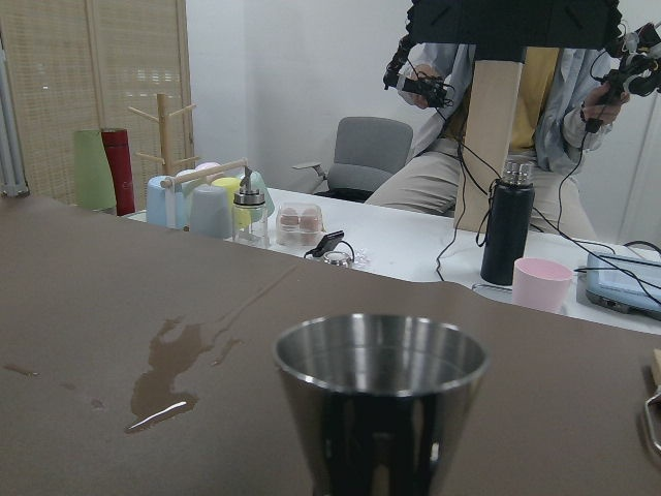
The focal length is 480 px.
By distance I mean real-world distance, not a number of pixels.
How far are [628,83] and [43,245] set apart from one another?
3.778 ft

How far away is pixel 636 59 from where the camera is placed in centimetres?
98.9

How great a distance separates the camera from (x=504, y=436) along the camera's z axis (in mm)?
378

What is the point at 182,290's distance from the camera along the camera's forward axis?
0.588 m

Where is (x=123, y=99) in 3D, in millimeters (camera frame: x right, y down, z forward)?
(-753, -548, 1740)

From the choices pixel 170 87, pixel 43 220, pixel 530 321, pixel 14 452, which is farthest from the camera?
pixel 170 87

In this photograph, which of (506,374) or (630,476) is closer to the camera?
(630,476)

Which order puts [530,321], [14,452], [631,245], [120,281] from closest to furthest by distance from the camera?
1. [14,452]
2. [530,321]
3. [120,281]
4. [631,245]

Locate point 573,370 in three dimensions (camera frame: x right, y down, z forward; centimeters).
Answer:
(23.6, 11.6, 46.6)

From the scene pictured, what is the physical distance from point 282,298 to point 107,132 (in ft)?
1.950

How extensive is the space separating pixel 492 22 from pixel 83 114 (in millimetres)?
1298

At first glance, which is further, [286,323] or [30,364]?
[286,323]

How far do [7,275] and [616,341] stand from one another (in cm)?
72.5

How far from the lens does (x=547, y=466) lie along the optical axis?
350 mm

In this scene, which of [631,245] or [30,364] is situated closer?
[30,364]

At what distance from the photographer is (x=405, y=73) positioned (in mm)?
1310

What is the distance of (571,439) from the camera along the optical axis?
378 mm

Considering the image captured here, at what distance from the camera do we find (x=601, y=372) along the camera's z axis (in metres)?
0.464

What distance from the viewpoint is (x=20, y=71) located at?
1362 millimetres

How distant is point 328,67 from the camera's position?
2.533 meters

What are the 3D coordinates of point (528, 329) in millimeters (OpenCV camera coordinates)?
(221, 88, 538)

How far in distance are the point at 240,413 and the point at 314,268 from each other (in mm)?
307

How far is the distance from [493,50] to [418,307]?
2.420ft
